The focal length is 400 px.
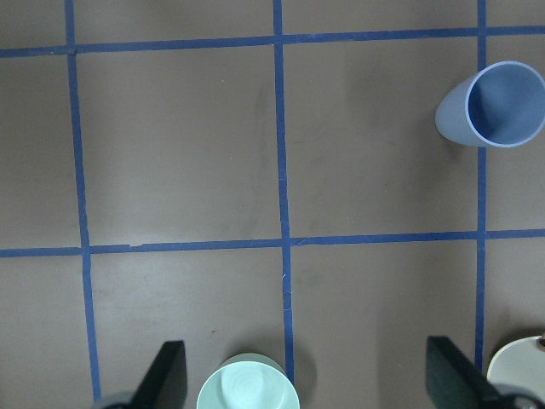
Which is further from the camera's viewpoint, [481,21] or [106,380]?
[106,380]

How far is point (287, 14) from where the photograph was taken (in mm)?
455

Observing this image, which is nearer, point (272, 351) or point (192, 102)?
point (192, 102)

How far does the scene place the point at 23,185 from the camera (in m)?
0.477

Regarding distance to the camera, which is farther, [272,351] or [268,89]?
[272,351]

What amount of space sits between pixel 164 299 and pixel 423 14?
17.99 inches

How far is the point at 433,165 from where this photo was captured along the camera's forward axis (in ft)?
1.547

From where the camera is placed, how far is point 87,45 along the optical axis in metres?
0.460

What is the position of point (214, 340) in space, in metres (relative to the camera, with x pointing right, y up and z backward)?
(-0.075, -0.170, -0.495)

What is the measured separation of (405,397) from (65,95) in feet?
1.830

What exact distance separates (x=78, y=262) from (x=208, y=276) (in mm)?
160

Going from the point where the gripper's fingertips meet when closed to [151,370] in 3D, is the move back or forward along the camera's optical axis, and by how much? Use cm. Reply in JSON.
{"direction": "back", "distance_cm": 3.7}

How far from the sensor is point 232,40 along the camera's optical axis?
1.504 feet

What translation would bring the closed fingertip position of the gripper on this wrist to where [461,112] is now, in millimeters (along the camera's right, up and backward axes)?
(166, 145, -214)

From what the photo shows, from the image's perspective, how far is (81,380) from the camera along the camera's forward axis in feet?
1.643

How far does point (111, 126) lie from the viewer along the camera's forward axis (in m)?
0.469

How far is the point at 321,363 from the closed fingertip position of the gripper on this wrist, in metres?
0.368

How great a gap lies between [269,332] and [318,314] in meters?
0.064

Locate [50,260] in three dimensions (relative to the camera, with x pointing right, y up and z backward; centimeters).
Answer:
(-27.5, -6.9, -48.6)

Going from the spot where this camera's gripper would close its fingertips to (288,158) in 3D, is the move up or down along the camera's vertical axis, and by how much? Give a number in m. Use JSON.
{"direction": "up", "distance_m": 0.112}

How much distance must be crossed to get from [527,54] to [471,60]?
0.218 ft

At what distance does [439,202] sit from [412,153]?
6.7 centimetres

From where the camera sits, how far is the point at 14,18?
457 millimetres

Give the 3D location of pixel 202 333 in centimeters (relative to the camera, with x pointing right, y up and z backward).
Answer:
(-9.0, -16.1, -49.4)

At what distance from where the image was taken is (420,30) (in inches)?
17.96
